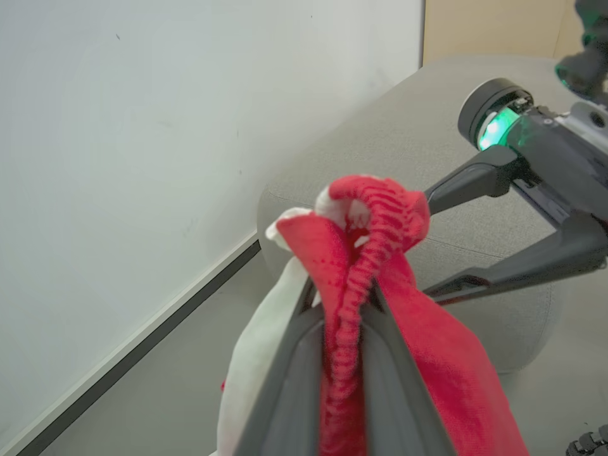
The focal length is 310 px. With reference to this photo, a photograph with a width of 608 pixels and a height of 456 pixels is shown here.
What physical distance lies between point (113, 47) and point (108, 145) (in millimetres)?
162

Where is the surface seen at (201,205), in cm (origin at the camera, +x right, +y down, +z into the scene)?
(-23.6, -5.2, 74.6)

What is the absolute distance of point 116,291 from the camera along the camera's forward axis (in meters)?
0.650

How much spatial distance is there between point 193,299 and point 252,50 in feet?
2.011

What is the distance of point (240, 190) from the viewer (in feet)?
2.685

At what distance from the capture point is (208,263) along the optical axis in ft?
2.633

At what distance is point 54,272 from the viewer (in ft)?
1.846

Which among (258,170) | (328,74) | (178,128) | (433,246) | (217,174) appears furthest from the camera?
(328,74)

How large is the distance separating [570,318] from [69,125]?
917 millimetres

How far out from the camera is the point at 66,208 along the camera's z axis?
0.553 meters

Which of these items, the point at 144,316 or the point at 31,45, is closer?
the point at 31,45

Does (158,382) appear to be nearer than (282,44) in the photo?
Yes

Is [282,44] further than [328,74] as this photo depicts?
No

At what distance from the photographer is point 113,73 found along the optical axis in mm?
551

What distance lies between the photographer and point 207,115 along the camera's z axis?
2.279 ft

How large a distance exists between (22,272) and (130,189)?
0.216m

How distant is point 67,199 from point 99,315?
9.47 inches

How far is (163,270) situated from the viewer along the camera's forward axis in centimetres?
71.6

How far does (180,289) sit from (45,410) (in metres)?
0.333

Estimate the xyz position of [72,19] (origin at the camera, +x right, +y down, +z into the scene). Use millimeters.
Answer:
(-351, -317, 492)

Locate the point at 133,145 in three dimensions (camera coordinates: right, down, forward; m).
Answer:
(-0.316, -0.152, 0.605)

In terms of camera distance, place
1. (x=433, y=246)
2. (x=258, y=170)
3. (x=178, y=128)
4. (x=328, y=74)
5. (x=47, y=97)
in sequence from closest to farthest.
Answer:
(x=433, y=246), (x=47, y=97), (x=178, y=128), (x=258, y=170), (x=328, y=74)

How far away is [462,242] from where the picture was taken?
424 mm
